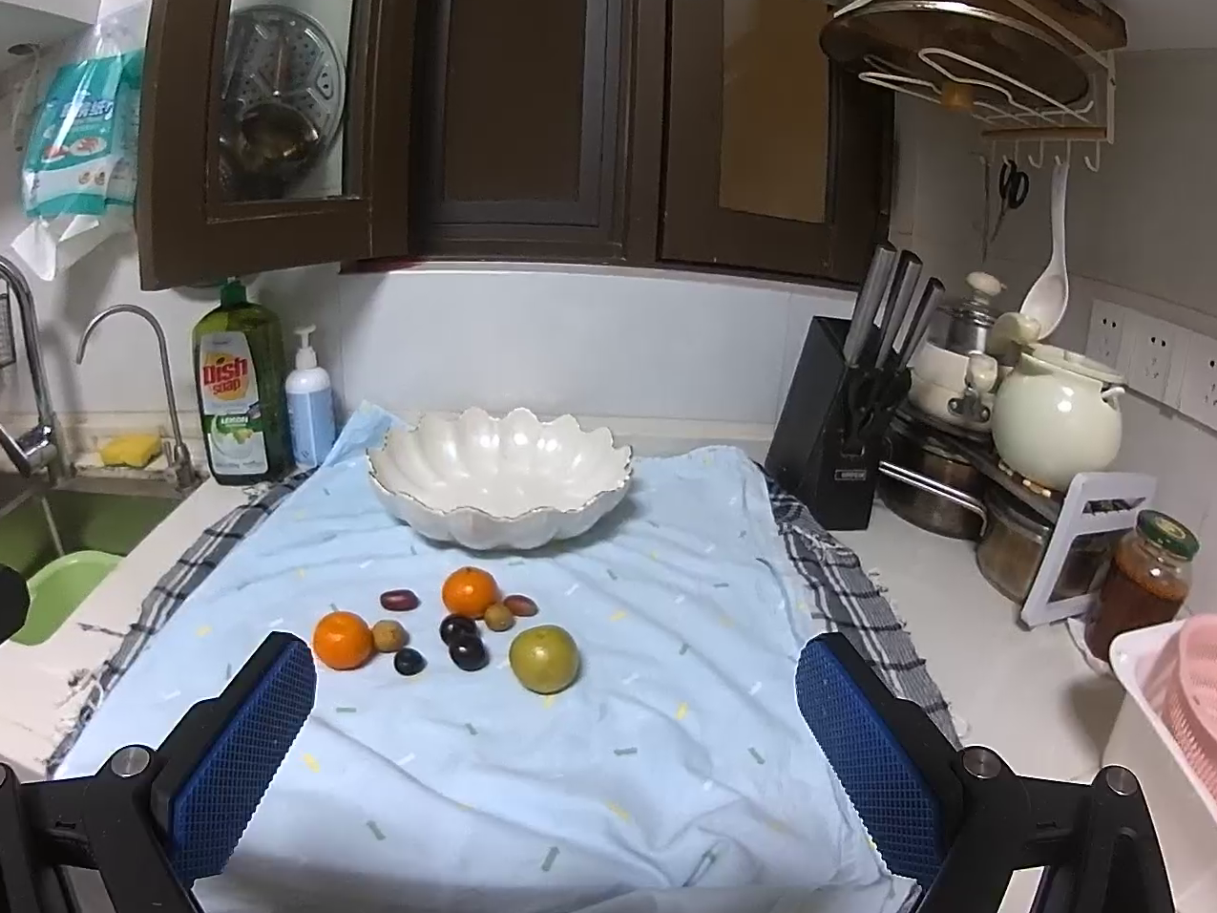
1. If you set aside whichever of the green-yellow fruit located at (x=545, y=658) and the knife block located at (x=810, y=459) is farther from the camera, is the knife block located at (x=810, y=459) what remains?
no
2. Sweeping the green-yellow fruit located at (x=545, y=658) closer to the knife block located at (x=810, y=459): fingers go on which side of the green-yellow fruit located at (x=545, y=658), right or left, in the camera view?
left
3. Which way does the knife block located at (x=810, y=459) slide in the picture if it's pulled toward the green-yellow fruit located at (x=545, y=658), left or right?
left
